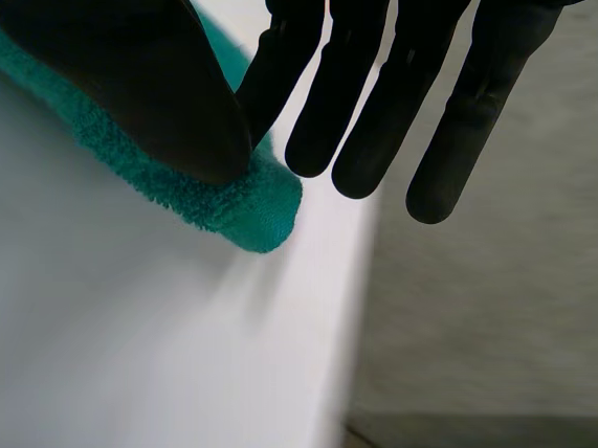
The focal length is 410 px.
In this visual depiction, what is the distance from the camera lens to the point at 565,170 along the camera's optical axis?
62.8 cm

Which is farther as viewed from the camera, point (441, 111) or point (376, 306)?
point (376, 306)

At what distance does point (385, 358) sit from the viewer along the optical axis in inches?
40.39

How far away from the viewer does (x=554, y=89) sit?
1.847 ft

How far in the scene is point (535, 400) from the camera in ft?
3.21

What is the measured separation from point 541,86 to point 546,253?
12.27 inches

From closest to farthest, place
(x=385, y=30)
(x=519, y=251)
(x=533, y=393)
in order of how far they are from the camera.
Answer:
(x=385, y=30) → (x=519, y=251) → (x=533, y=393)

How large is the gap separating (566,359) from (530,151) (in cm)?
51.3

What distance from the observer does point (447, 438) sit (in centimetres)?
117.2

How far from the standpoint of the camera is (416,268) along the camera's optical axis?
0.82 meters

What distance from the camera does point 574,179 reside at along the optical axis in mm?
632

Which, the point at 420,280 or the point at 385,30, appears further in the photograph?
the point at 420,280

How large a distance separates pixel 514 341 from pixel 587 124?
0.50 meters

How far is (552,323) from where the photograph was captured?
821 millimetres

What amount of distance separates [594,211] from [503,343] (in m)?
0.37

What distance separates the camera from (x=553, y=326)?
824 millimetres

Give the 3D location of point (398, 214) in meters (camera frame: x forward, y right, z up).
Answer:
(0.758, 0.183, 0.019)

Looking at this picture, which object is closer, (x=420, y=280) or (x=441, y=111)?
(x=441, y=111)

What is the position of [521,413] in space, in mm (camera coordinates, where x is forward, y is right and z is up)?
(1021, 549, -470)

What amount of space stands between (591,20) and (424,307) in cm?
58.6

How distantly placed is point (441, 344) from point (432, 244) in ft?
0.97

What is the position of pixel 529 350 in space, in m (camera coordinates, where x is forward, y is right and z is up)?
(0.881, 0.493, -0.270)

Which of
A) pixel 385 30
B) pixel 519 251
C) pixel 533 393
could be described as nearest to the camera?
pixel 385 30
